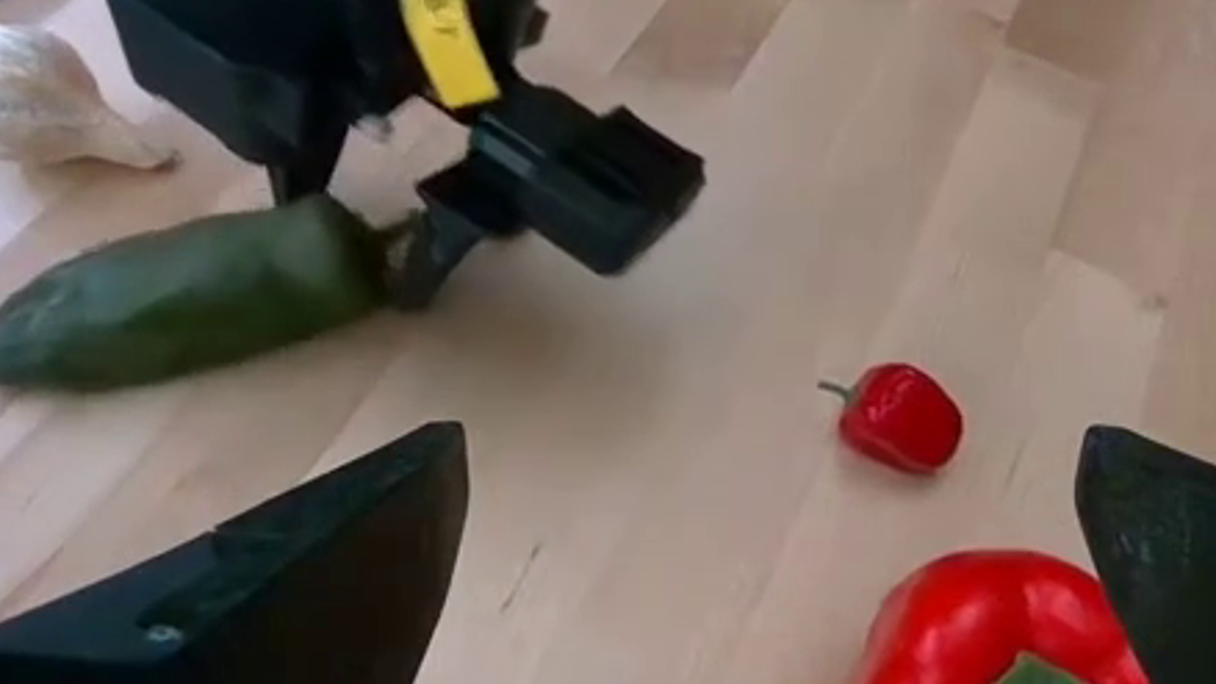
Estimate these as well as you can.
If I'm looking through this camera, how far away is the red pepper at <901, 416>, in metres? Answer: 0.28m
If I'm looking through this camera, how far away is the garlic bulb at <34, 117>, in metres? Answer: 0.30m
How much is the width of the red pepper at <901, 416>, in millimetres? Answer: 36mm
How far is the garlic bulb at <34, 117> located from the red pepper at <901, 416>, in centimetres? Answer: 30cm
